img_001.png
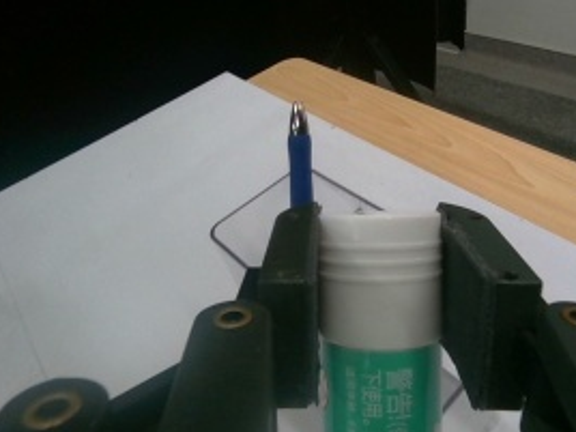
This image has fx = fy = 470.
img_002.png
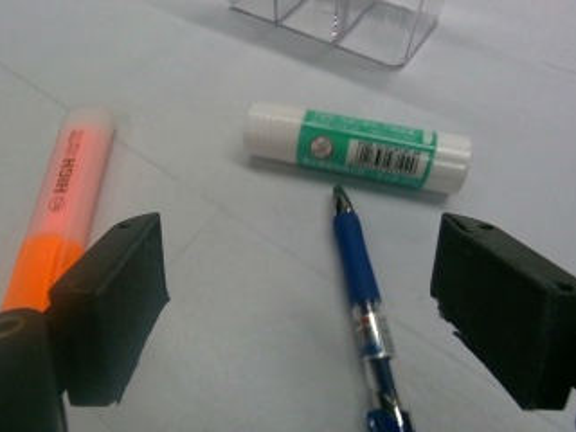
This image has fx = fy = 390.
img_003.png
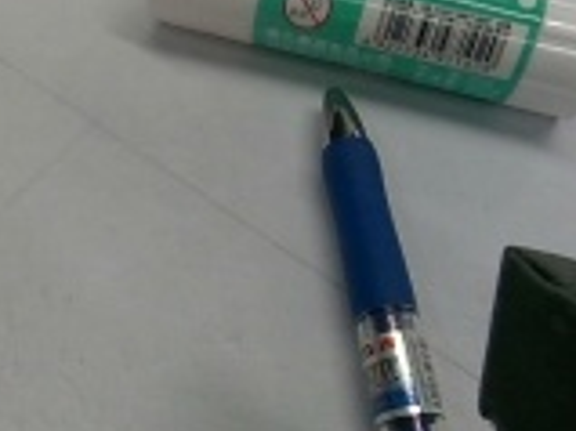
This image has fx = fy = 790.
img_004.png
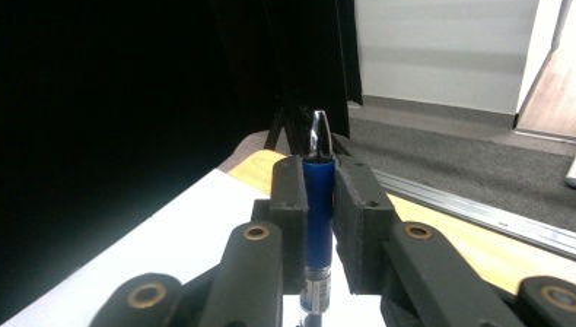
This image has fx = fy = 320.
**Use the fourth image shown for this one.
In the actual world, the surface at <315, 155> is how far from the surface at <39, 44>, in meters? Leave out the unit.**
0.79

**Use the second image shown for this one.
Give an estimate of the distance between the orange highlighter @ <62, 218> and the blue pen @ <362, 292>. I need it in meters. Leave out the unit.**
0.13

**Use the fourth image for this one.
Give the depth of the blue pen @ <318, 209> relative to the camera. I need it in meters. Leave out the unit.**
0.10

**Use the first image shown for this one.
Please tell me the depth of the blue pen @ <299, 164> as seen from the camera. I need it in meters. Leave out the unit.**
0.22

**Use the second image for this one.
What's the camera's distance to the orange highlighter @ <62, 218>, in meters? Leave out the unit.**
0.16

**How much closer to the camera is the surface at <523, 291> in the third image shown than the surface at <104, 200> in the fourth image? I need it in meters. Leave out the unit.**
0.72

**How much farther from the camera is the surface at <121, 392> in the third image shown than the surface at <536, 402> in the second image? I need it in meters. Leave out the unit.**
0.07

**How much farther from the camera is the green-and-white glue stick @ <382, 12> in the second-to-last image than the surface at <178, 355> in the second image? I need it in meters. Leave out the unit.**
0.03

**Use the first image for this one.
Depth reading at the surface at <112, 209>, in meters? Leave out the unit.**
0.42

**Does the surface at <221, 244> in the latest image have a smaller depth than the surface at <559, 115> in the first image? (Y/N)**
Y

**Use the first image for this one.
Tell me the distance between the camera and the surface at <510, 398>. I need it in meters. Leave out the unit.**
0.07

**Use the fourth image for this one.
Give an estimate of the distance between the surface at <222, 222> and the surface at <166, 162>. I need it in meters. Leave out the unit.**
0.61

